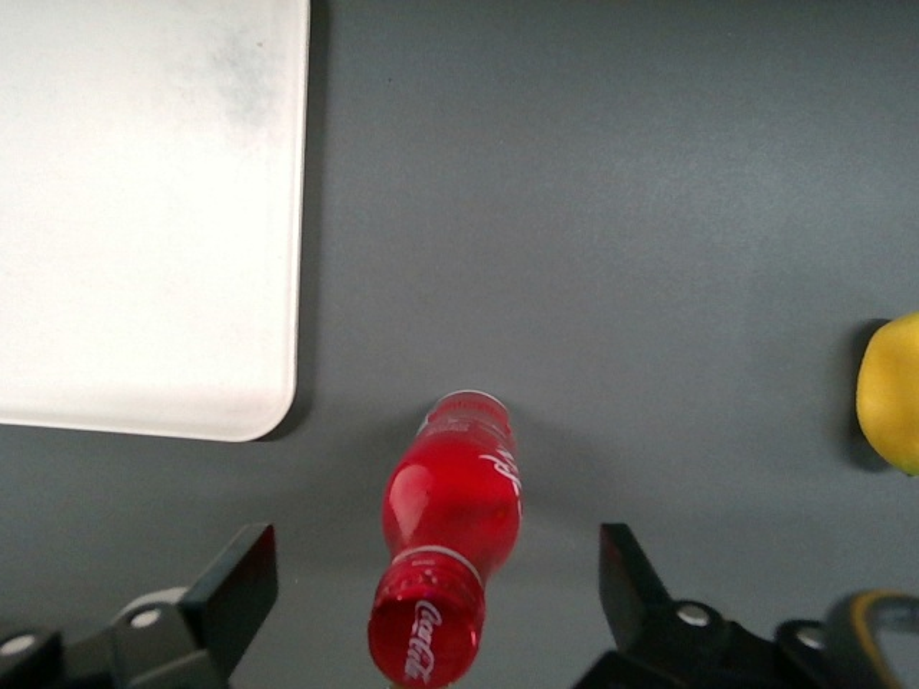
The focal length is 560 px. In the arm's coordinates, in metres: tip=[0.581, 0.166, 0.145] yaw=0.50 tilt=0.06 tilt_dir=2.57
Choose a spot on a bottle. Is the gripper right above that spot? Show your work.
Bottle: at (451, 501)
Spot straight below the gripper: (431, 535)
Error right in the picture ≈ 0.005 m
Error up in the picture ≈ 0.002 m
Picture right, in the arm's axes = (cos(yaw), sin(yaw)) = (cos(0.50), sin(0.50)) = (0.878, 0.479)
Picture up, in the arm's axes = (-sin(yaw), cos(yaw)) = (-0.479, 0.878)
Move = error right × picture right + error up × picture up = 0.005 × (0.878, 0.479) + 0.002 × (-0.479, 0.878) = (0.003, 0.004) m
New position = tip + move = (0.581, 0.166) + (0.003, 0.004) = (0.584, 0.170) m
Distance to move = √(0.003² + 0.004²) = 0.005 m
Lined up (within 0.02 m)? 0.005 < 0.02, so yes
